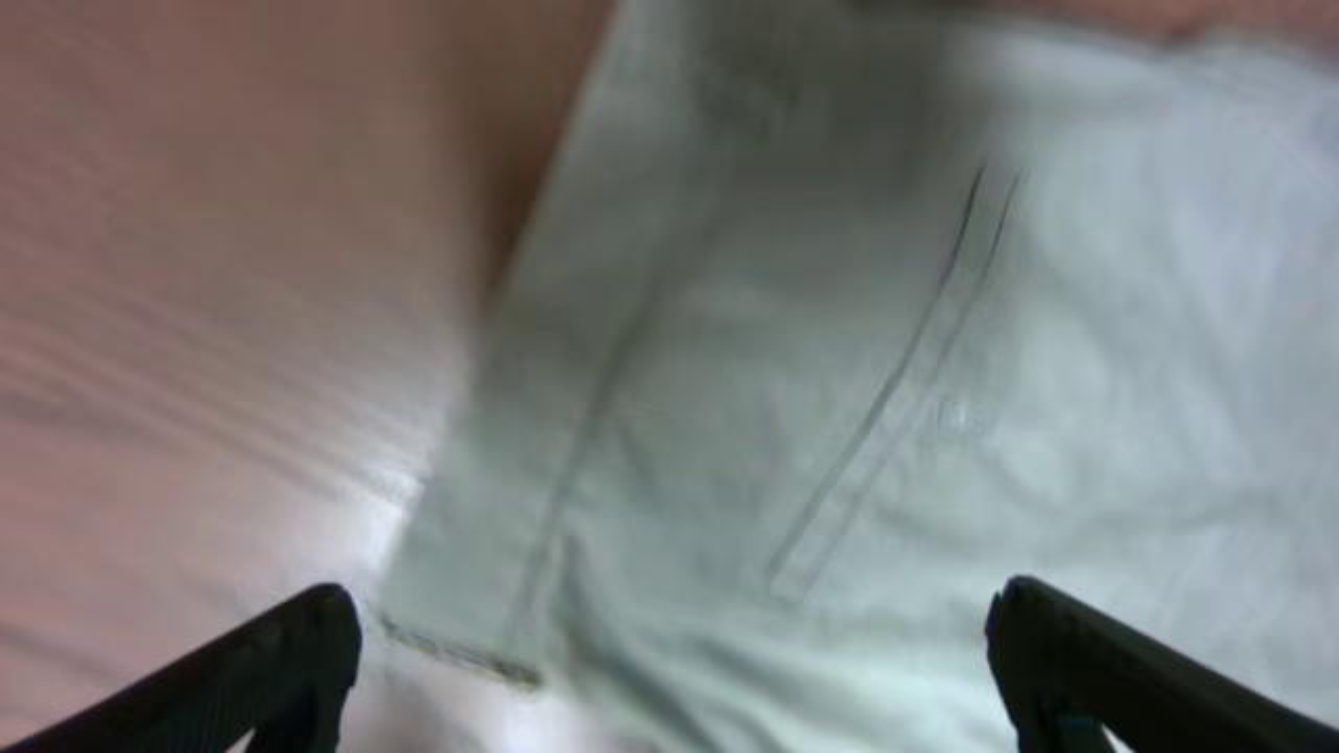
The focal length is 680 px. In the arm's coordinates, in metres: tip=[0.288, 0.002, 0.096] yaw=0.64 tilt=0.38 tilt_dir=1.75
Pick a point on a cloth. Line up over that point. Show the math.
Cloth: at (879, 377)
Going straight down, the gripper lands at: (608, 451)
Error right in the image ≈ 0.080 m
Error up in the image ≈ 0.022 m
Image right, in the arm's axes = (cos(yaw), sin(yaw)) = (cos(0.64), sin(0.64)) = (0.802, 0.597)
Image up, in the arm's axes = (-sin(yaw), cos(yaw)) = (-0.597, 0.802)
Move = error right * image right + error up * image up = 0.080 * (0.802, 0.597) + 0.022 * (-0.597, 0.802) = (0.051, 0.065) m
Goal = tip + move = (0.288, 0.002) + (0.051, 0.065) = (0.339, 0.067) m
Length of the move = sqrt(0.051^2 + 0.065^2) = 0.083 m
Already lined up (within 0.02 m)? 0.083 >= 0.02, so no
